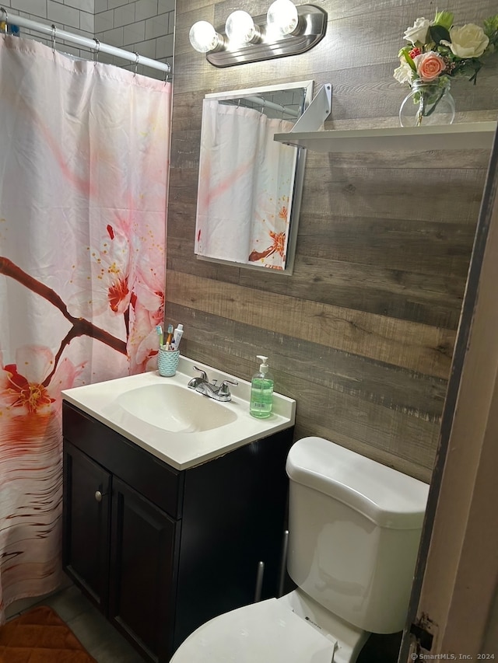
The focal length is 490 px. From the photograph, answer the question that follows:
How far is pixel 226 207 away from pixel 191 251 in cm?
27

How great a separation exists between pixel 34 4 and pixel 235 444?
2.06m

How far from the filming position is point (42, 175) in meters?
1.63

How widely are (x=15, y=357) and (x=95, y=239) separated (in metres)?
0.51

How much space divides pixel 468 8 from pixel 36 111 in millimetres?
1273

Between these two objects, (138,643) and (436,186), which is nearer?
(436,186)

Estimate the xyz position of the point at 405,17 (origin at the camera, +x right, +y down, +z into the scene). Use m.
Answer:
(0.40, -0.81, 1.27)

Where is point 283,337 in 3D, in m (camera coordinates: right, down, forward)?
(0.12, 0.02, 1.66)

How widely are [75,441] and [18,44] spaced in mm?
1287

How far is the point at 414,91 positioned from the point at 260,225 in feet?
2.14

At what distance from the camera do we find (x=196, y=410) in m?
1.82

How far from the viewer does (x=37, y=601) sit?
6.42ft

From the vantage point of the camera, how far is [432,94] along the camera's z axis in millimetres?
1159

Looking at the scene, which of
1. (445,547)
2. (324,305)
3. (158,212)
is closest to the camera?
(445,547)

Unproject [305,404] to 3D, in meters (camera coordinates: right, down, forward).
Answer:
(0.19, 0.24, 1.63)

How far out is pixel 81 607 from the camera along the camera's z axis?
1948 millimetres

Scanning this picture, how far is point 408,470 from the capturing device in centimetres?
140

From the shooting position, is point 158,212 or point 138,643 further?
point 158,212

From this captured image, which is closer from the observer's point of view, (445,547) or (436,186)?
(445,547)

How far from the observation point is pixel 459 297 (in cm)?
125

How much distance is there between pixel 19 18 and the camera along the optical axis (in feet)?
4.92

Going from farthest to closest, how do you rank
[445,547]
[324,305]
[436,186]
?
[324,305] > [436,186] > [445,547]

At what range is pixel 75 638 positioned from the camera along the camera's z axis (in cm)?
180
